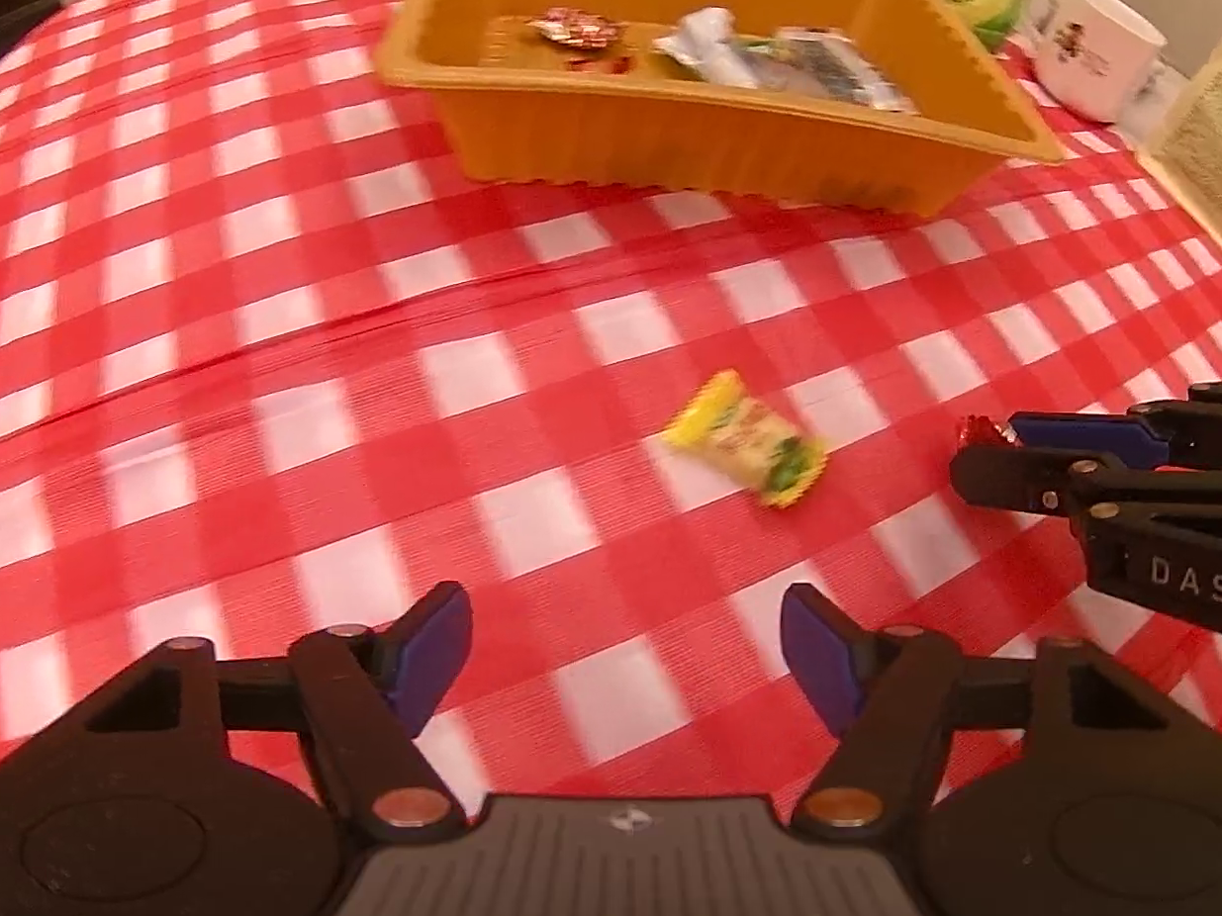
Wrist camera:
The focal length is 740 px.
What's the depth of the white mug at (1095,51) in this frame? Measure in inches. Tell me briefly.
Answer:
The depth of the white mug at (1095,51) is 15.0 inches.
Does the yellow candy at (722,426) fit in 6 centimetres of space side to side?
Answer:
yep
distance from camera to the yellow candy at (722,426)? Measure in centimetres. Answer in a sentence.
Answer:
Seen from the camera, the yellow candy at (722,426) lies at a depth of 22.5 centimetres.
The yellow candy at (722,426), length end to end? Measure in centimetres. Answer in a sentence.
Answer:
End to end, the yellow candy at (722,426) spans about 4.5 centimetres.
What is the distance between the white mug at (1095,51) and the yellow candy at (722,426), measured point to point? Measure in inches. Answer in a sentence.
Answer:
Taking depth into account, the white mug at (1095,51) and the yellow candy at (722,426) are 16.2 inches apart.
